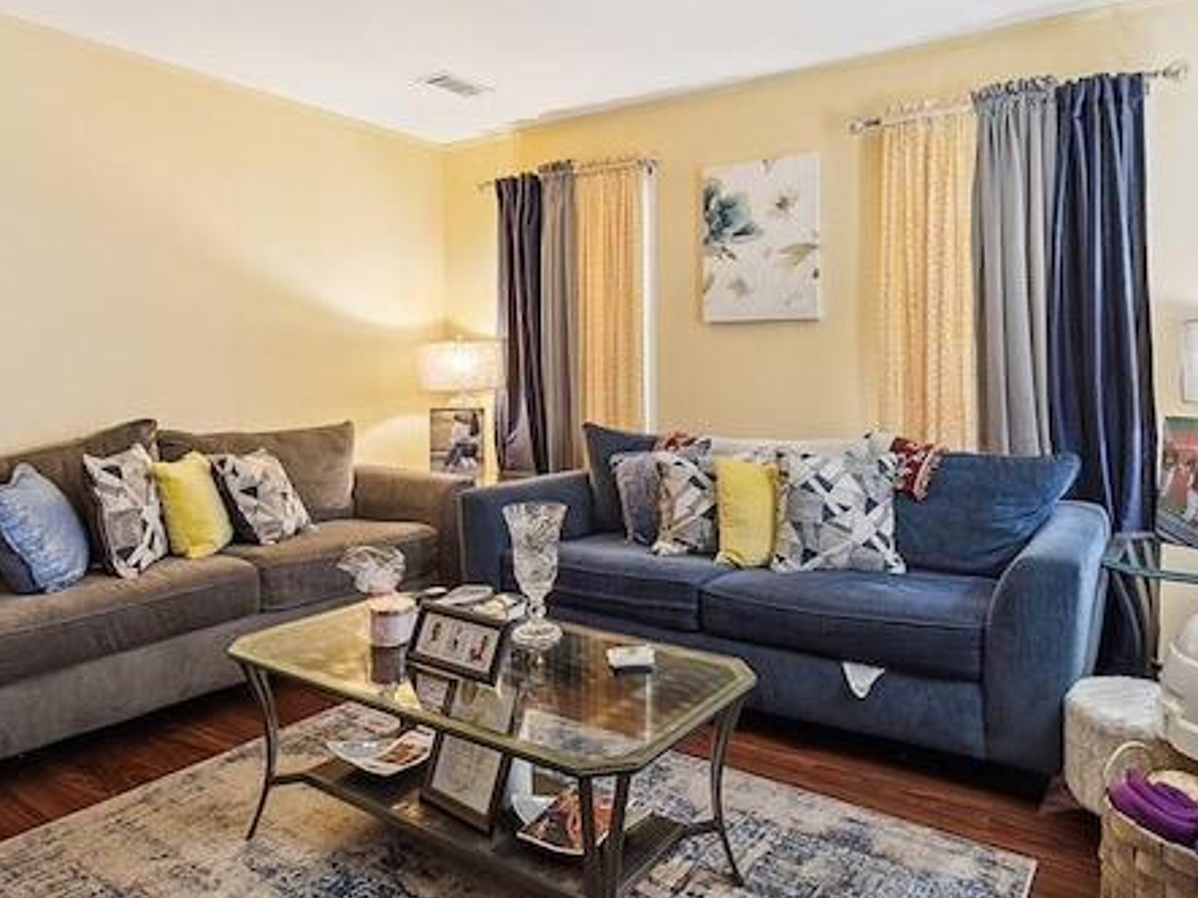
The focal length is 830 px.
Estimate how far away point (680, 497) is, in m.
3.006
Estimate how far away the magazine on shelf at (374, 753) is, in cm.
203.9
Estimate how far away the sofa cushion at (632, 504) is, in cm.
319.5
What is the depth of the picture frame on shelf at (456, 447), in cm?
436.3
